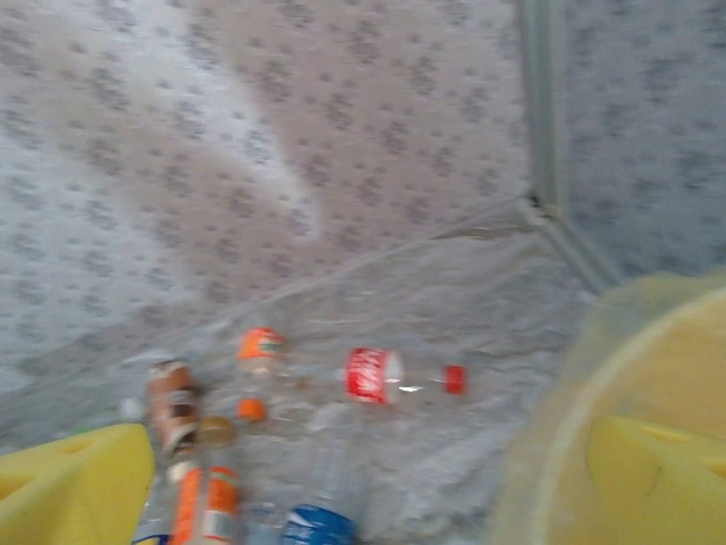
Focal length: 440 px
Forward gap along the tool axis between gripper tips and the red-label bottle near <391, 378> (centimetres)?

31.7

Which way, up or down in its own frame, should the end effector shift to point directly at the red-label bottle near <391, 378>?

down

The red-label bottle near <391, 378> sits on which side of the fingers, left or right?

right

